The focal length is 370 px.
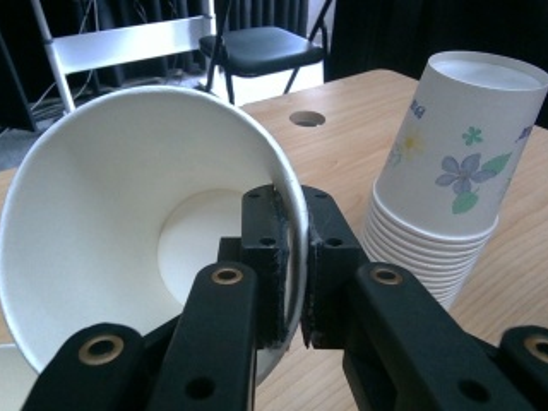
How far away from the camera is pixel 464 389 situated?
50 millimetres

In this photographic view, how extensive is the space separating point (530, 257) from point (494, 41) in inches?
46.51

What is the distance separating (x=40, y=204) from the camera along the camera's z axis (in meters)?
0.107

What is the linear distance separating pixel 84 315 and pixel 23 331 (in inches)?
1.15

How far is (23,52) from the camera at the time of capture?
5.245 ft

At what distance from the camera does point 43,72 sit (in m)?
1.668

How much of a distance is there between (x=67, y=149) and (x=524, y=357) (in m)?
0.119

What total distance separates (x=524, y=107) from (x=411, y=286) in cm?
14.0

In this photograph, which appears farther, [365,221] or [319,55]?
[319,55]

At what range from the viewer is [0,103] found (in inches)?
55.05

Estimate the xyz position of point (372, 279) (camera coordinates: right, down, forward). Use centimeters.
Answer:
(1.8, 1.4, 7.1)

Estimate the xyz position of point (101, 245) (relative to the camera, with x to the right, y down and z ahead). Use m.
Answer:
(-0.068, 0.016, 0.142)

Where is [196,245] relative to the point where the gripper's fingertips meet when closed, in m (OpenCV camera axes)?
(-0.038, 0.011, 0.053)

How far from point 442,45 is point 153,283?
1467 millimetres

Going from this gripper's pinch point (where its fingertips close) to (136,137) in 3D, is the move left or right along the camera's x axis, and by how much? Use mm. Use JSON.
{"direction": "left", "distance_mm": 49}

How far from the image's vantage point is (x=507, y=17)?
3.904 ft

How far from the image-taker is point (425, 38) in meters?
1.363

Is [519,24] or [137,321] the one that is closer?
[137,321]

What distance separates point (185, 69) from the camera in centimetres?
216.9

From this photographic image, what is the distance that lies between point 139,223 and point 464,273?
189 mm

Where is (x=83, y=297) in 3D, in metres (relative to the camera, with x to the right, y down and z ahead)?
(-0.067, 0.032, 0.126)

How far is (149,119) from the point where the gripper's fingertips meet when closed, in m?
0.054

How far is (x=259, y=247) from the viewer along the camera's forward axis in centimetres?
7.6

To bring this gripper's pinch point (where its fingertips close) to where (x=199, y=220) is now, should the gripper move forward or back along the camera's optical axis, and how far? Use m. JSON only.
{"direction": "forward", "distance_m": 0.054}

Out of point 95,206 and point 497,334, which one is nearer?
point 95,206

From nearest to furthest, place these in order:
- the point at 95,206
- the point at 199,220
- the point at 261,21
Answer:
the point at 95,206, the point at 199,220, the point at 261,21

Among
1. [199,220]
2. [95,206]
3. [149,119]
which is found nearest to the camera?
[149,119]
